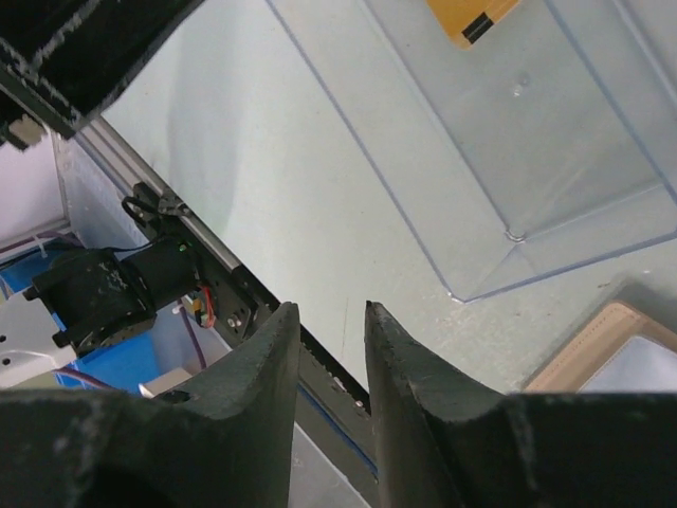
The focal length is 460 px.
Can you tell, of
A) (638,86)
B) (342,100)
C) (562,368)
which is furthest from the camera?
(342,100)

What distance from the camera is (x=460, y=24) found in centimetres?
20.2

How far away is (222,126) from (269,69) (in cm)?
8.1

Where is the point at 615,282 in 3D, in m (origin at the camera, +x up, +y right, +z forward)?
(-0.013, 0.131, 0.216)

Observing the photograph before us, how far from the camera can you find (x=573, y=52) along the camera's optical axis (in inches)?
7.41

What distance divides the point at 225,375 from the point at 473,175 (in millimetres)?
193

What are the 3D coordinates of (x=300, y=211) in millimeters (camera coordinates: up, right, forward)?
(33, -29, 348)

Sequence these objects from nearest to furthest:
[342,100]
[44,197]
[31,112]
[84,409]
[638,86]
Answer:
[84,409] < [31,112] < [638,86] < [342,100] < [44,197]

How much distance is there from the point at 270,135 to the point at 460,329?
0.629 ft

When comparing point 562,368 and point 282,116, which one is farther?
point 282,116

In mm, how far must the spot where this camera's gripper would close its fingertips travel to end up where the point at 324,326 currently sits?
248

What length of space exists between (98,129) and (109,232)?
0.170 m

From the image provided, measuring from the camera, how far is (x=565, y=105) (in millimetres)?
198

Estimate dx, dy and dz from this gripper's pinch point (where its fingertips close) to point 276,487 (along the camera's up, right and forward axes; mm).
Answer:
(-25, -9, -66)

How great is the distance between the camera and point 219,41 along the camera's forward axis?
0.326 meters

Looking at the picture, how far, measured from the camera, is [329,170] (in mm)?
309

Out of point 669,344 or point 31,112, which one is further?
point 669,344

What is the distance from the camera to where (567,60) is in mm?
191

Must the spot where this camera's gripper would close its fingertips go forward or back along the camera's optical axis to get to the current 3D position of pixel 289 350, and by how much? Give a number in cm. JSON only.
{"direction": "back", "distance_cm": 4.6}

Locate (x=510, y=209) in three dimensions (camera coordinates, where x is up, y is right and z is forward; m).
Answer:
(0.023, 0.089, 0.236)

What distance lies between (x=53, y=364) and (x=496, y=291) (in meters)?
0.354

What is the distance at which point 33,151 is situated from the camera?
0.621 meters

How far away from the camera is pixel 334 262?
1.142ft

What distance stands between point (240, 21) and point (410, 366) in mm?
290

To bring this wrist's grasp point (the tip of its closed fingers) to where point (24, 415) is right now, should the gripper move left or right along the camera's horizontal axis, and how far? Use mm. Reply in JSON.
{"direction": "left", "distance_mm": 21}

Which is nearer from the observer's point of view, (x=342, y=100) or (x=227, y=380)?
(x=227, y=380)

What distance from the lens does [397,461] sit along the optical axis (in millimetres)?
72
